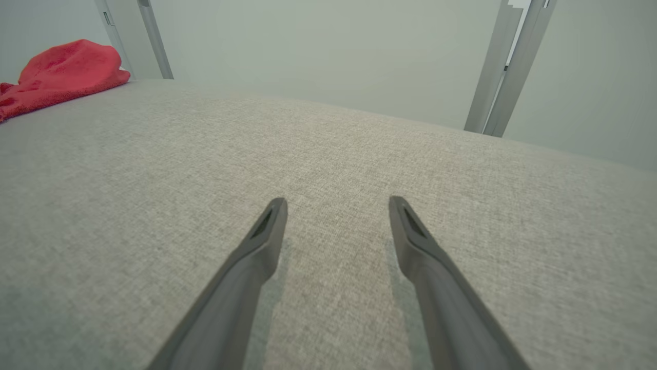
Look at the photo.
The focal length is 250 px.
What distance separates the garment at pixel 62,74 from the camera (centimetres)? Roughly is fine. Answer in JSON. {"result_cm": 33}
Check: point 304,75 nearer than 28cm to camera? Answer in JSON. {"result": false}
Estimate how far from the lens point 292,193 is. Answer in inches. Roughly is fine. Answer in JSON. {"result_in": 6}
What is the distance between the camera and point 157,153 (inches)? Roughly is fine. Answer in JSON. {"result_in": 7}
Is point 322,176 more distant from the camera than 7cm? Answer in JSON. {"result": true}
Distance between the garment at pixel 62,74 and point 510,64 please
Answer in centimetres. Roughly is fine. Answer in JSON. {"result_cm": 70}
